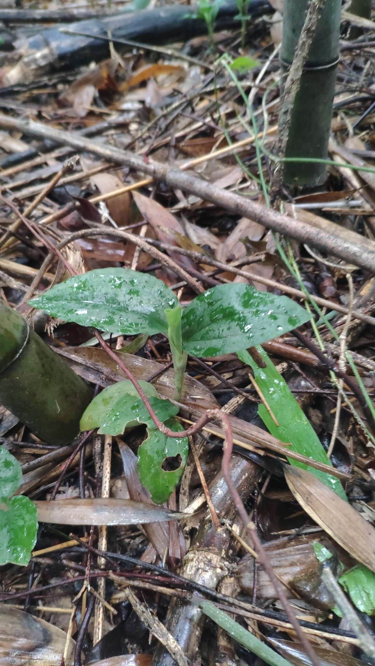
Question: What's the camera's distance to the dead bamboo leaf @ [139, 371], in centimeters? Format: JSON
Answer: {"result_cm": 29.0}

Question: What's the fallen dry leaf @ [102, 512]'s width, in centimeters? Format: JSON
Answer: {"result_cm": 1.4}

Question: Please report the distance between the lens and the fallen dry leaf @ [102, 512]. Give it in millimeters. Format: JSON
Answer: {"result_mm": 244}

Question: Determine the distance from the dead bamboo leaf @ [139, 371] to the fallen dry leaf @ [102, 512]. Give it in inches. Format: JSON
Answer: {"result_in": 3.4}

